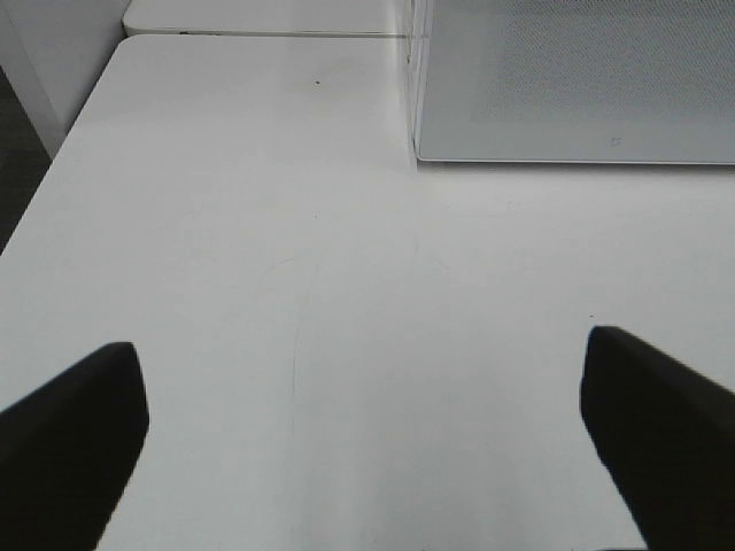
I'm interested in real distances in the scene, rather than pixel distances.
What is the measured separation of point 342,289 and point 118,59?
1.474 ft

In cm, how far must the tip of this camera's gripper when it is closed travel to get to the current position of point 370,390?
28.2

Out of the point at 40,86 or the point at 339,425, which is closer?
the point at 339,425

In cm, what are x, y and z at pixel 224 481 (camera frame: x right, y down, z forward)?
(-8.7, 14.4, 35.5)

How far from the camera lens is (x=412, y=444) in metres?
0.37

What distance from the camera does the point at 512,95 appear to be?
0.48 metres

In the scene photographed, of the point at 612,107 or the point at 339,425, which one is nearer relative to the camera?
the point at 339,425

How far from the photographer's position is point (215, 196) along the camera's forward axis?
1.728ft

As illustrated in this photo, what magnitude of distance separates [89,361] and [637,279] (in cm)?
44.6

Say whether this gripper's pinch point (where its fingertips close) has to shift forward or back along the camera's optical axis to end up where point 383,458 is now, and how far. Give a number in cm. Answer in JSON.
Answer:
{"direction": "forward", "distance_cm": 24.3}

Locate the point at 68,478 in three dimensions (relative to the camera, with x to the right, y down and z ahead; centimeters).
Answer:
(-4.8, 3.7, 9.3)

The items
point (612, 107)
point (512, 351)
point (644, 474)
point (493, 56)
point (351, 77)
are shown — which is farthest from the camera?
point (351, 77)

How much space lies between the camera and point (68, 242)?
48.8 centimetres

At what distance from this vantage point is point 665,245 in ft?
1.59

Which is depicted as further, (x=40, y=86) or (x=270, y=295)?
(x=40, y=86)

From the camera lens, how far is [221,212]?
513 millimetres

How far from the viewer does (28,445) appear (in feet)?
0.27

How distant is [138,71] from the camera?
67.0 cm

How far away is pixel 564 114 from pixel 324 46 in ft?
1.11

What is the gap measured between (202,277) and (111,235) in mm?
99

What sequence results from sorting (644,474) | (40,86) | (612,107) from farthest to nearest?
1. (40,86)
2. (612,107)
3. (644,474)

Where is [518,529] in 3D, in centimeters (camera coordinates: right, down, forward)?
(9.0, 16.4, 33.7)

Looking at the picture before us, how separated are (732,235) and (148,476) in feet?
1.63

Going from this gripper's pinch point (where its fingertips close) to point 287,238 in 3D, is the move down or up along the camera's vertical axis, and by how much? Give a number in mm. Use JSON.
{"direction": "up", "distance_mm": 42}

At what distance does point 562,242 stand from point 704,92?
0.17 m

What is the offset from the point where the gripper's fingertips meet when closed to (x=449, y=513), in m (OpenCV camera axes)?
(0.050, 0.126, 0.221)

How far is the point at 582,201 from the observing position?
1.711ft
